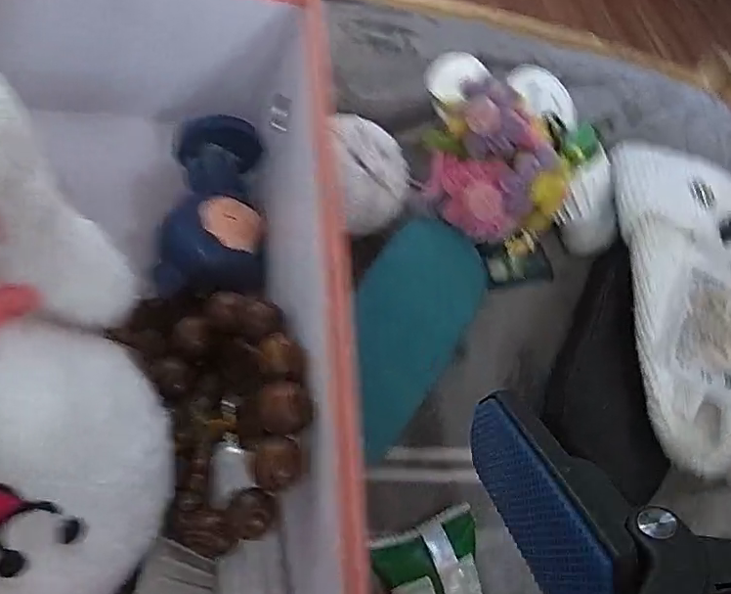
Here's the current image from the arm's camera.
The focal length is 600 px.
yarn ball in frame:
yes
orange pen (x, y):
not in frame
front-most of the small blue doll, the spot at pixel (29,238):
the spot at pixel (29,238)
closer to viewer the spot at pixel (587,225) vs the spot at pixel (236,184):
the spot at pixel (236,184)
